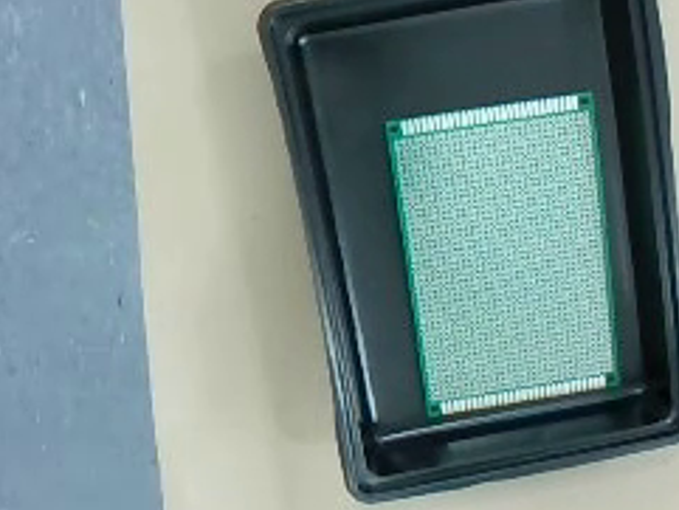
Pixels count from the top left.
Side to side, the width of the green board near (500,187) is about 8 centimeters.
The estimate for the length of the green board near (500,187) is 12 centimeters.
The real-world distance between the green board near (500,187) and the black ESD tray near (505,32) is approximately 6 centimeters.
